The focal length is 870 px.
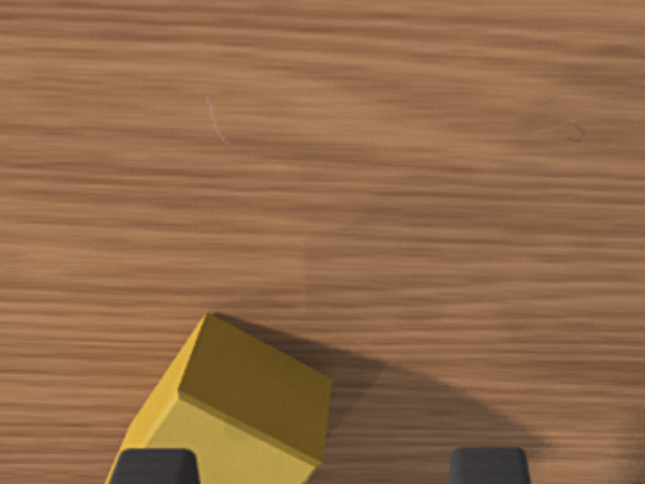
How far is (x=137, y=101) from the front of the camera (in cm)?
15.1

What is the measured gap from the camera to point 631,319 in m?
0.163

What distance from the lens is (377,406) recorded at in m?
0.177

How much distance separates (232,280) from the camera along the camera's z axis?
0.166m

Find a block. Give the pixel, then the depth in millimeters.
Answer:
(237, 431), 149 millimeters

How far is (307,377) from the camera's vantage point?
0.557 ft

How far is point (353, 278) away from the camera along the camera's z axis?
0.537 feet

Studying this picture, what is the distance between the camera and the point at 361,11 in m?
0.140
